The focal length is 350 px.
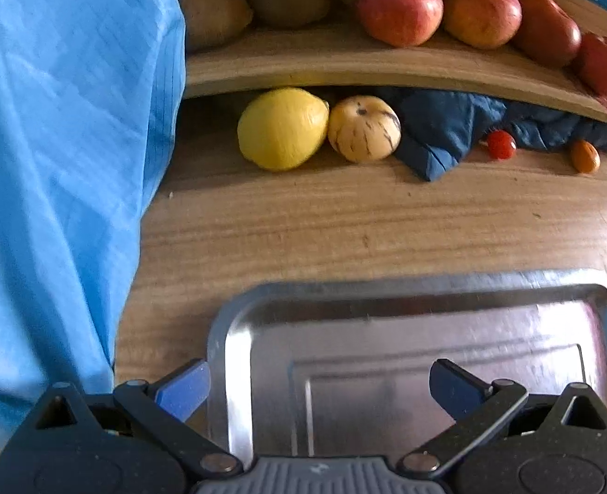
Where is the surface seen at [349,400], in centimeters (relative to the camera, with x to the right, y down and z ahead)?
(2.5, 8.5, 17.8)

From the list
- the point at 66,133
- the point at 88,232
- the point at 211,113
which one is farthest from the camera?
the point at 211,113

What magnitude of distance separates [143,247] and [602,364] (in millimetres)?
350

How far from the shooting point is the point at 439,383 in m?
0.12

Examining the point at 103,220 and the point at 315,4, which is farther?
the point at 315,4

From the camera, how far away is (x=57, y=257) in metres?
0.12

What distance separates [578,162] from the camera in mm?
244

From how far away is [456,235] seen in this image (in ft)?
0.73

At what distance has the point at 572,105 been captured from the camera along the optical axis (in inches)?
8.11

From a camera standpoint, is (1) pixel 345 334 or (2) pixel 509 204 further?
(2) pixel 509 204

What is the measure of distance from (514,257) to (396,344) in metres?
0.11

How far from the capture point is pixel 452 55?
0.702ft

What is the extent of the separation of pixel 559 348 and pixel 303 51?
27.1cm

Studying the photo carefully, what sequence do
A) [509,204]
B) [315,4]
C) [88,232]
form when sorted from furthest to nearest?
[509,204], [315,4], [88,232]

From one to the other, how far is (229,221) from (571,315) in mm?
256

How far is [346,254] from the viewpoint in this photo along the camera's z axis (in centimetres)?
21.9

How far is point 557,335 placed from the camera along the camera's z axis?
18.7 cm

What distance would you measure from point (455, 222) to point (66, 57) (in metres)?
0.27

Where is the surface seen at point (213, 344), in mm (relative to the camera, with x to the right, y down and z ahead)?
(-50, 52, 178)

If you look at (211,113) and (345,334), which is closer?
(345,334)

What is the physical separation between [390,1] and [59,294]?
0.25 meters

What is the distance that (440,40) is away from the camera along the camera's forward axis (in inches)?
8.71

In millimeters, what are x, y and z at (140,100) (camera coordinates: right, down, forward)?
(-94, -86, 170)
